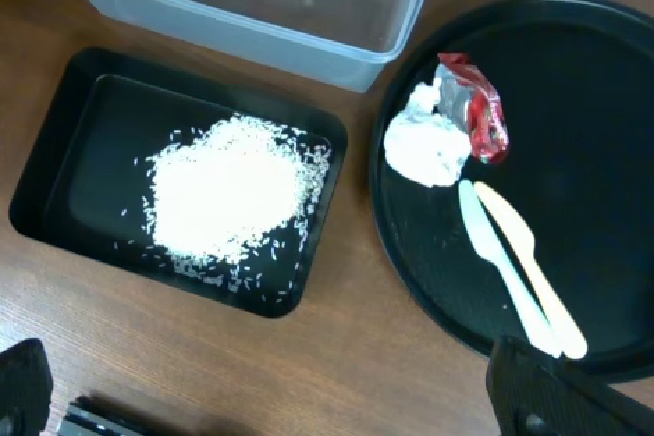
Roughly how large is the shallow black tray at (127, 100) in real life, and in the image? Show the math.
Real span ≈ 27.2 cm
Edge pixels: (40, 129), (321, 223)
Span in the image = √((321 − 40)² + (223 − 129)²) = 296 px
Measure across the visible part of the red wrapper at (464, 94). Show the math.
Real span ≈ 10.8 cm
Edge pixels: (438, 58), (505, 152)
Span in the image = √((505 − 438)² + (152 − 58)²) = 115 px
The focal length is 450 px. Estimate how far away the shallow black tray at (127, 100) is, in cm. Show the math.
Depth = focal length × real span ÷ span in the image = 450 × 27.2 ÷ 296 = 41.4 cm
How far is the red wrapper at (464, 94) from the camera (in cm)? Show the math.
Depth = focal length × real span ÷ span in the image = 450 × 10.8 ÷ 115 = 42.3 cm
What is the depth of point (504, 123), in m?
0.41
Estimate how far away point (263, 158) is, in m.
0.44
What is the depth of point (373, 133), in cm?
41.9
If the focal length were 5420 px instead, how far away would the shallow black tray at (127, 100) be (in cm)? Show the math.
Depth = focal length × real span ÷ span in the image = 5420 × 27.2 ÷ 296 = 498.1 cm
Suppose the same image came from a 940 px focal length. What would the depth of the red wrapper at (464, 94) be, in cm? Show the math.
Depth = focal length × real span ÷ span in the image = 940 × 10.8 ÷ 115 = 88.3 cm
